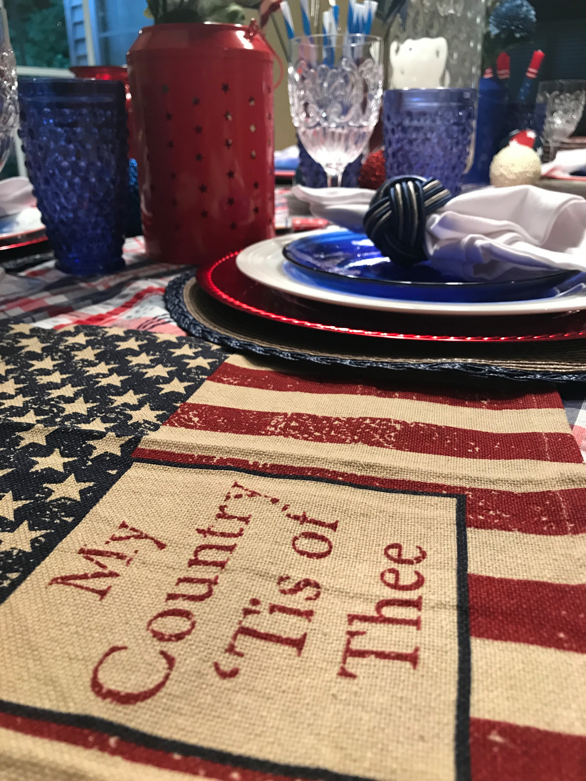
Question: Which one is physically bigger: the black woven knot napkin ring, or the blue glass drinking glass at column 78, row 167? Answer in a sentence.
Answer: The blue glass drinking glass is the bigger object.

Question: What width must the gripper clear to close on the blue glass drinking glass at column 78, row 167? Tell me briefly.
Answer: About 7.6 cm across.

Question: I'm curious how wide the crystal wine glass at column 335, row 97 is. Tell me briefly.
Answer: 8.0 cm or so.

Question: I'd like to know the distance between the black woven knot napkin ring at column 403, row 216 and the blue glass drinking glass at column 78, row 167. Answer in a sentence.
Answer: I'd say 27.4 cm.

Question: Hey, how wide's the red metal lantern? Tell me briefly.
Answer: Best guess: 11.0 cm.

